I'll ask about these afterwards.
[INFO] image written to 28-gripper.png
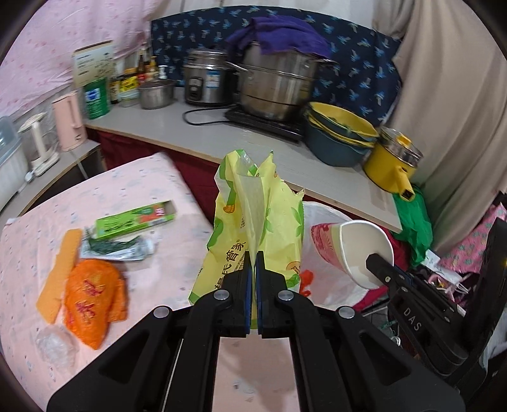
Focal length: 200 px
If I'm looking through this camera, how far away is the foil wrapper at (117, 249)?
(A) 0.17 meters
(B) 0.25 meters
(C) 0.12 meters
B
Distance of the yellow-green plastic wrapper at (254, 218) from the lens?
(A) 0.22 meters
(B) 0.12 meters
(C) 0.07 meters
B
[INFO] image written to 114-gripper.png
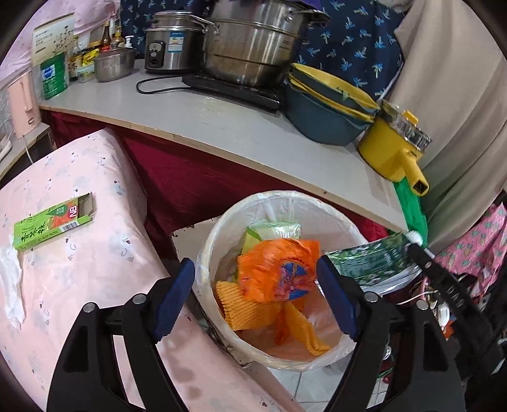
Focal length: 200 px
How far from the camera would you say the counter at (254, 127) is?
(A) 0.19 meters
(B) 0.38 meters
B
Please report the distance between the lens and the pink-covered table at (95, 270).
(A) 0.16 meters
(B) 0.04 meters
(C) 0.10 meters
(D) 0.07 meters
A
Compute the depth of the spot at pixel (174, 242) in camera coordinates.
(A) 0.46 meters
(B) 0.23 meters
A
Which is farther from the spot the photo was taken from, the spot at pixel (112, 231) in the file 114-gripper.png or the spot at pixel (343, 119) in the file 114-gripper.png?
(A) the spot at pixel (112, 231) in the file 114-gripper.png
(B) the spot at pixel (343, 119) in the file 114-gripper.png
B
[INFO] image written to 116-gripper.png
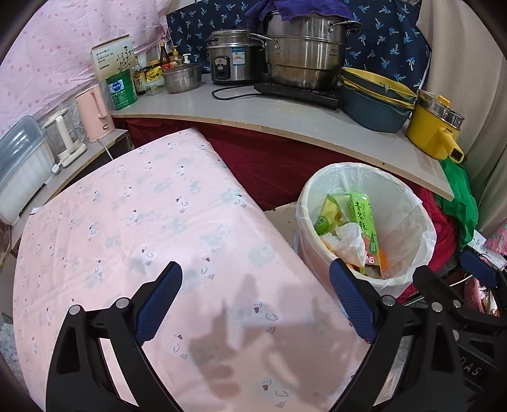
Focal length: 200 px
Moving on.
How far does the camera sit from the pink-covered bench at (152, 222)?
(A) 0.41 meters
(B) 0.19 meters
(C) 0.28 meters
C
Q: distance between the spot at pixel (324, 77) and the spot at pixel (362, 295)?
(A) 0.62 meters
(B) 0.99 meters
A
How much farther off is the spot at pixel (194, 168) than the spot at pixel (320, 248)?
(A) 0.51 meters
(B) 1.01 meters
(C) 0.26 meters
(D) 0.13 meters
D
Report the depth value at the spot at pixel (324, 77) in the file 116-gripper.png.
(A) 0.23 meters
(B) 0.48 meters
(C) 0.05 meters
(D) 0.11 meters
B
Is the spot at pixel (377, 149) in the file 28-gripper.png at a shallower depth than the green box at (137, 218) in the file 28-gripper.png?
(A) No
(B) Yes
A
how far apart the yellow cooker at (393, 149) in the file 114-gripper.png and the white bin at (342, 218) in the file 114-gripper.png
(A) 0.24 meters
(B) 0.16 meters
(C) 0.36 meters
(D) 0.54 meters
A
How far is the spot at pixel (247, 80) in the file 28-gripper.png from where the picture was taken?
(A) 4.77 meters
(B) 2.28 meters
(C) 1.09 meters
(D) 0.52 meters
D
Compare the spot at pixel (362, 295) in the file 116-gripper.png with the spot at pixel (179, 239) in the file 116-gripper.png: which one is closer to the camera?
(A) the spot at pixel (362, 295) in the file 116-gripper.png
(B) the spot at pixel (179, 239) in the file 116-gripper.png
A
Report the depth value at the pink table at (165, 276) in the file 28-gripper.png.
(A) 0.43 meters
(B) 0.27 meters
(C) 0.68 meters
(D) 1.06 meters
B
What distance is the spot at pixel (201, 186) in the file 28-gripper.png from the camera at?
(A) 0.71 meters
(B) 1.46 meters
A
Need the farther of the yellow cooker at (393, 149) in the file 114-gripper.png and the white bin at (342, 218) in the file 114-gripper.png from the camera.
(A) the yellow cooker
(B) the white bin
A
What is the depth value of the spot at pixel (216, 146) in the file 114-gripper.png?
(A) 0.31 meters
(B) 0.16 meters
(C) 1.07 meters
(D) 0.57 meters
A
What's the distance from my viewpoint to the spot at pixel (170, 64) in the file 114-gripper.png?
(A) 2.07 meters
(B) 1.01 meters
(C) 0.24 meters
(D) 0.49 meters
D
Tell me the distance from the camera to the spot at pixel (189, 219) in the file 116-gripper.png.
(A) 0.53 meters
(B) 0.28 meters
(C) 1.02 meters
B
